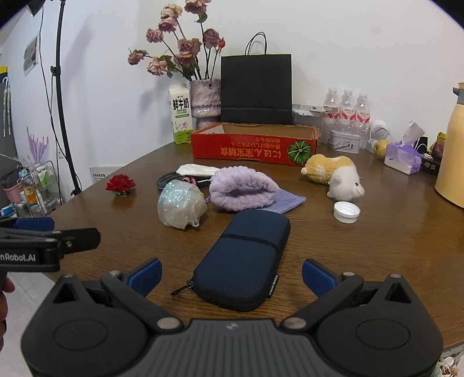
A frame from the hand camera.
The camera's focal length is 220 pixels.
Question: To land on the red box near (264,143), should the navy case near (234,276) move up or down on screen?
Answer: Up

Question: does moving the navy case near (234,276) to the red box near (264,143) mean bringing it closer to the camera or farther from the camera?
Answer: Farther

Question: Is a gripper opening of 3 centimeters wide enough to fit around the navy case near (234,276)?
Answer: No

